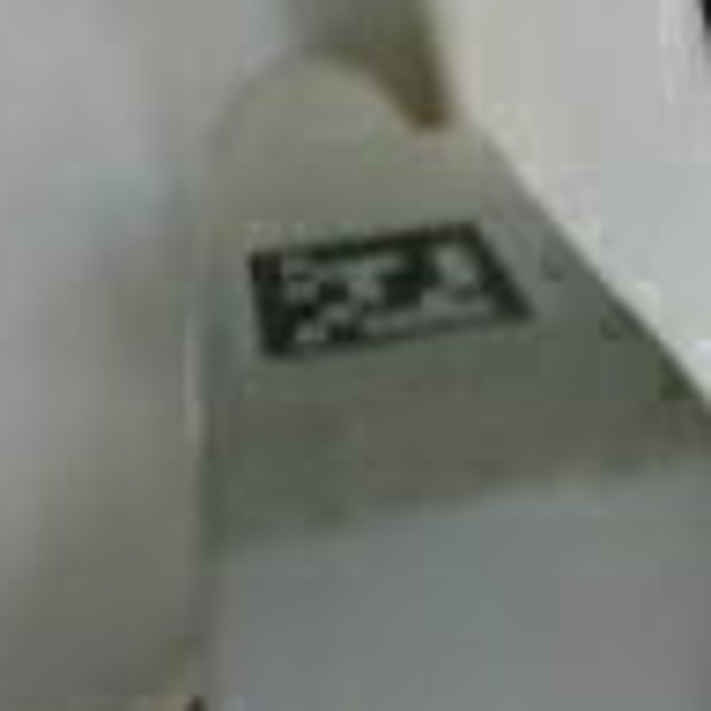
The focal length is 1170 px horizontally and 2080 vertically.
far object the spot at [455, 11] vs the spot at [25, 633] = The spot at [25, 633]
estimated depth of the spot at [640, 114] = 12.6 centimeters
the spot at [677, 196] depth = 12.8 centimeters
the spot at [314, 3] distance from viewpoint = 14.6 centimeters
3D distance between the spot at [677, 196] and the spot at [455, 11] = 2.8 centimeters
camera depth of the spot at [3, 262] = 14.8 centimeters
point-to-point distance the spot at [3, 262]–the spot at [640, 114] = 7.9 centimeters
